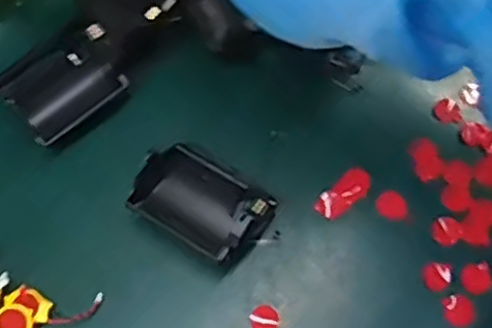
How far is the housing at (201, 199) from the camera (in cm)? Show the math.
Edge pixels: (140, 169), (258, 241)
Real size ≈ 7.8 cm
Apparent size = √((258 − 140)² + (241 − 169)²) = 138 px
Focal length ≈ 680 px
Depth = focal length × real size ÷ apparent size = 680 × 7.8 ÷ 138 = 38.4 cm
